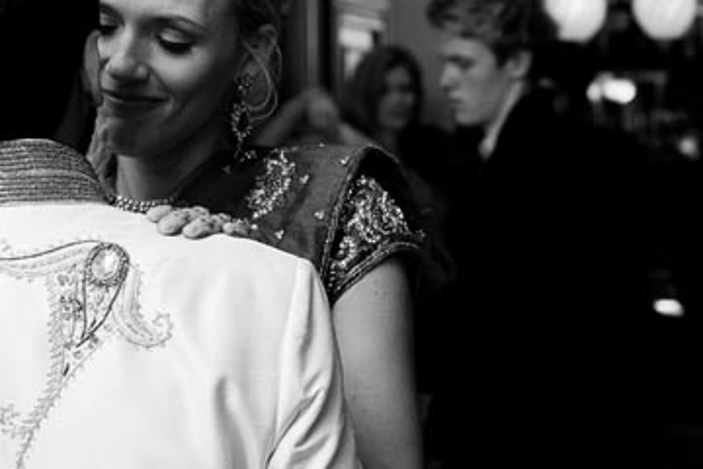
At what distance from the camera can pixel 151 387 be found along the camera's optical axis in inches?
47.3

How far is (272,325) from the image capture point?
1.23 meters

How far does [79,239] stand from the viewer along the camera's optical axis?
4.05 ft

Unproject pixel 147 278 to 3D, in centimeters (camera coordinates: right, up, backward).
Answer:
(-13, -3, -122)

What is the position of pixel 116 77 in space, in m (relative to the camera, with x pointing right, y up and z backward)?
(-0.21, 0.14, -1.70)

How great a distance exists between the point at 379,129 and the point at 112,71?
5.06 metres

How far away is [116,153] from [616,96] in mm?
7589

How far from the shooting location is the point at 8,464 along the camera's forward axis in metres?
1.19

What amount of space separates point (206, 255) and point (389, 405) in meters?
0.39

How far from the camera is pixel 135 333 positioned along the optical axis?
121 centimetres

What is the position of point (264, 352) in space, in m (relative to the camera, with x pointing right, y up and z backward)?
(-0.06, -0.08, -1.22)

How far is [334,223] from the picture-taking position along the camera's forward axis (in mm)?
1690

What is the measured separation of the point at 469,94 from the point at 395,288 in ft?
8.18

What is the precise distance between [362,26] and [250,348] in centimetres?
806

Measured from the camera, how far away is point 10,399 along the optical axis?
3.92 ft

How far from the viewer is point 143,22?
5.58 feet

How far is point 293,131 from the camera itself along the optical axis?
6.48 m
